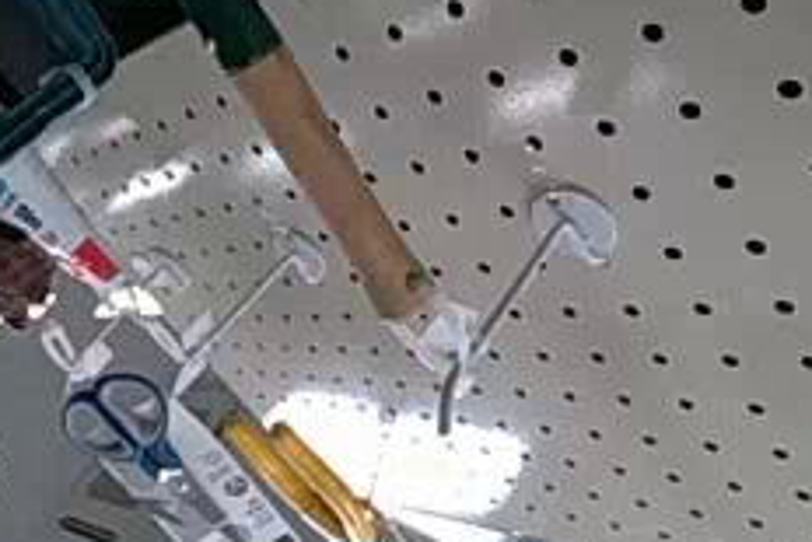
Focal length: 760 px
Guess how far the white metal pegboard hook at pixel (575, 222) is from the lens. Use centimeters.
About 28.8 cm.
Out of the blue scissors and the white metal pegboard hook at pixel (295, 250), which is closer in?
The white metal pegboard hook.
